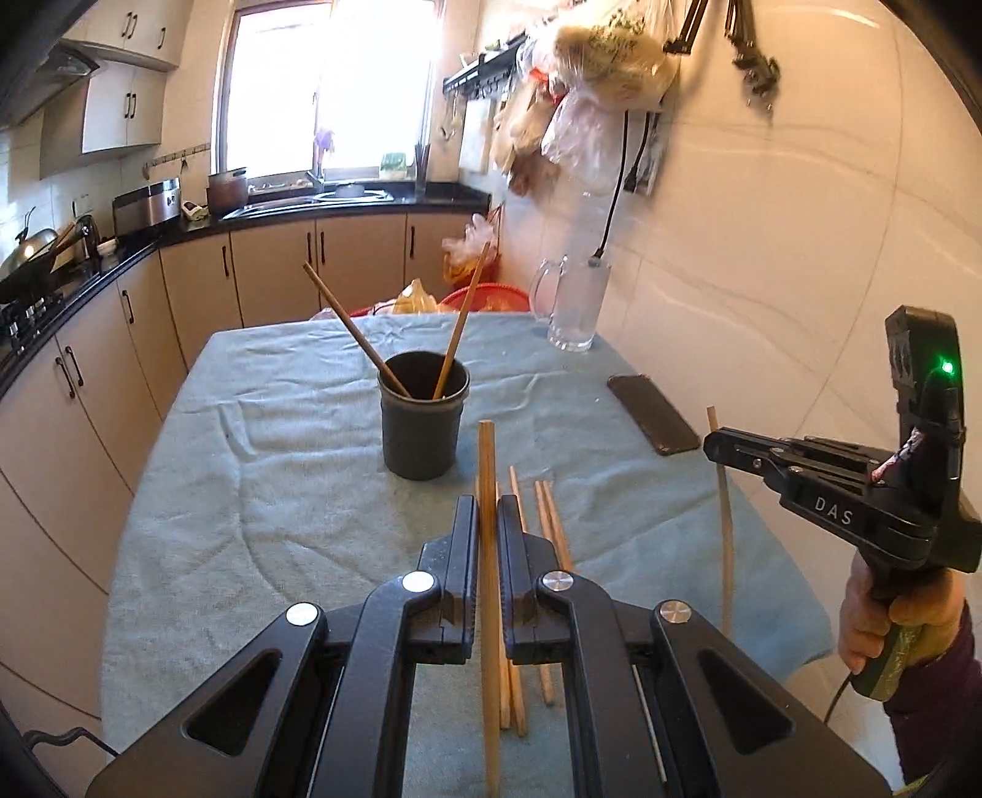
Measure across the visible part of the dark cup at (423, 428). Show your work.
Actual size ≈ 12.4 cm
Opposite edges: (423, 351), (423, 480)
Size in pixels = 480 - 351 = 129 px
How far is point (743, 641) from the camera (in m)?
0.24
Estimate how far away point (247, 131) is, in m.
1.26
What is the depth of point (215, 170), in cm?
127.5
